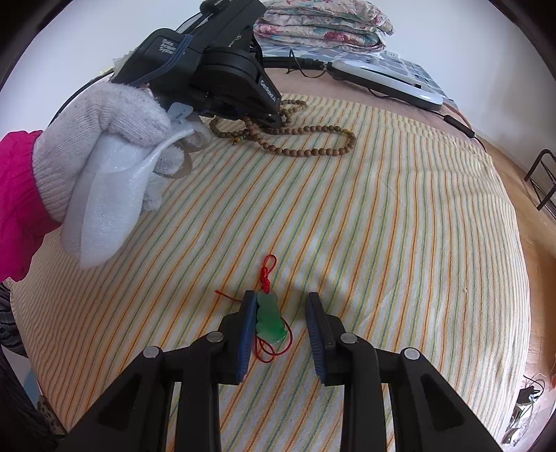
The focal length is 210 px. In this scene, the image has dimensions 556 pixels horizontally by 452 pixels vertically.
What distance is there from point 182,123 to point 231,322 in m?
0.12

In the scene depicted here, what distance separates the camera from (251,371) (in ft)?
0.32

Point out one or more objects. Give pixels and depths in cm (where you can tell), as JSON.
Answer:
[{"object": "beads", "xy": [305, 139], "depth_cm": 19.3}, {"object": "green pendant", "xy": [271, 320], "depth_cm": 10.9}, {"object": "red cord", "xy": [266, 271]}]

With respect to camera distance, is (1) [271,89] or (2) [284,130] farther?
(2) [284,130]

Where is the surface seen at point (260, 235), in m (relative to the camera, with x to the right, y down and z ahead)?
(-0.013, -0.004, 0.142)

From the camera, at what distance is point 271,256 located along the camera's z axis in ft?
0.44

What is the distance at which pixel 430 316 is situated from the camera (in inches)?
4.13

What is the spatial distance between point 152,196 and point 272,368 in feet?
0.41

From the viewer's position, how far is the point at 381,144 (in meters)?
0.19

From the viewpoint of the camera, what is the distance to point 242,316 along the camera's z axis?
3.67 inches

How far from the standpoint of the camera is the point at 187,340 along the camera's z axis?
0.11 metres

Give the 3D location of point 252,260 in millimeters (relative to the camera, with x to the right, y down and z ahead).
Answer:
(-17, 12, 133)

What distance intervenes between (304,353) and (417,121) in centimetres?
32.6

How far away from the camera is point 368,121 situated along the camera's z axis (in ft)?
0.70

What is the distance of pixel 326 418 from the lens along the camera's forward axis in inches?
3.20

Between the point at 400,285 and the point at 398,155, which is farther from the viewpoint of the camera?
the point at 398,155

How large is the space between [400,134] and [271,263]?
214 millimetres

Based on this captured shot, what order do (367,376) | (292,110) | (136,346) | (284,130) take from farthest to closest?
(292,110) → (284,130) → (136,346) → (367,376)
